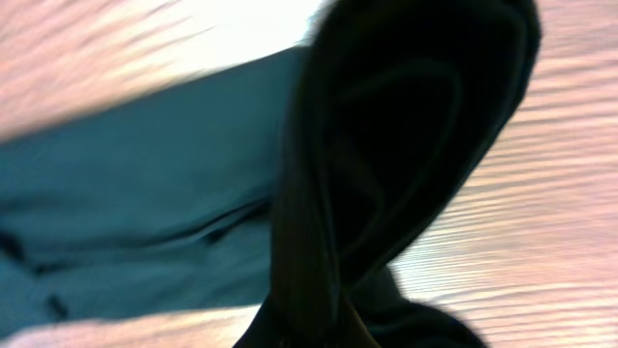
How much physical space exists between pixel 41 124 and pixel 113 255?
0.364 ft

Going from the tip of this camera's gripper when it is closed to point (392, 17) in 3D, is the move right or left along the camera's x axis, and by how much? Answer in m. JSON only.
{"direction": "right", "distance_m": 0.044}

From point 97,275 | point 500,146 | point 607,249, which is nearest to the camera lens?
point 500,146

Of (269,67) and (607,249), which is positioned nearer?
(269,67)

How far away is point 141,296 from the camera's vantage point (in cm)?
27.2

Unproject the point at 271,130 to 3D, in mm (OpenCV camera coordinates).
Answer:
(-21, -26, 194)

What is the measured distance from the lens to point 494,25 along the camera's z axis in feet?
0.51

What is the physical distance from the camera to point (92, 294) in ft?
0.90

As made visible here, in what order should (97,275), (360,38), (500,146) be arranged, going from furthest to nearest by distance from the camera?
1. (97,275)
2. (500,146)
3. (360,38)

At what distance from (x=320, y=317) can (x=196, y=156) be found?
166mm

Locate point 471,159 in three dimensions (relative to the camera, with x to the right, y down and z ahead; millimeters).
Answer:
(100, -8, 189)

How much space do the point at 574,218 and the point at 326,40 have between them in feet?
0.64

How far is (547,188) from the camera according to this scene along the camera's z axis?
0.635 feet

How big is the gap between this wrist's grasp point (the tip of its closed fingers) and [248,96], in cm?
12.7

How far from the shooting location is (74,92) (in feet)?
0.65

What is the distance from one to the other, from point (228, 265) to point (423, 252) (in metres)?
0.15

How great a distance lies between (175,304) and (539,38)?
0.32m

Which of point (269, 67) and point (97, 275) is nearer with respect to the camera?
point (269, 67)

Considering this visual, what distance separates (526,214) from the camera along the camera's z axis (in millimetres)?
203

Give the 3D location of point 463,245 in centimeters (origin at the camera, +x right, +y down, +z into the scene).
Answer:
(11.0, 5.1, 21.8)

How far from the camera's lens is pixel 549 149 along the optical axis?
0.600ft

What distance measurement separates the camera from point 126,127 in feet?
0.67

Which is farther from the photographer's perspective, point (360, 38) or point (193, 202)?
point (193, 202)

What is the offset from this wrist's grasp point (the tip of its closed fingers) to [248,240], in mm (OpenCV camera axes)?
(-42, 15, 137)

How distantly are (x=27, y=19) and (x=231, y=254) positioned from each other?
19.3 cm

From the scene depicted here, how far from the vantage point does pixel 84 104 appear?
20.0cm

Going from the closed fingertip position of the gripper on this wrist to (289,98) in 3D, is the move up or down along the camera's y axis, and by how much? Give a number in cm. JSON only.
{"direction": "up", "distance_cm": 7.8}
